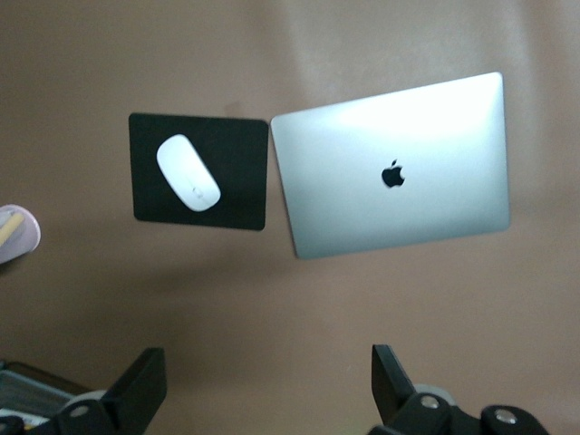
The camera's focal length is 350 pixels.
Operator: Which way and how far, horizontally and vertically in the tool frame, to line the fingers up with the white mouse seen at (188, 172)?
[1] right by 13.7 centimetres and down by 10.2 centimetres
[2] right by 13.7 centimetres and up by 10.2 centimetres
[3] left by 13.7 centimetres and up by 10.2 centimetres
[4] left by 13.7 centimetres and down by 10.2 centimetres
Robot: [3]
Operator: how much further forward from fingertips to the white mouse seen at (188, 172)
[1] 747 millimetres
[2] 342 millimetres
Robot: [2]
